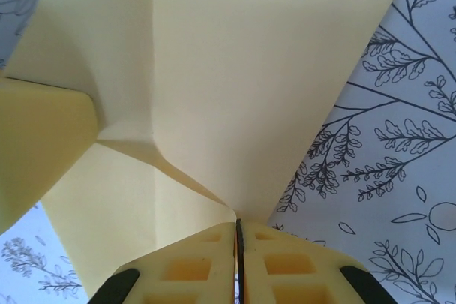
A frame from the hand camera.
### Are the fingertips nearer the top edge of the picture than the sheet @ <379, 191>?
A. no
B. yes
A. no

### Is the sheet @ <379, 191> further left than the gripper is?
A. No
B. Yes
A. No

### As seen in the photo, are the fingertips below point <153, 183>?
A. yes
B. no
A. yes

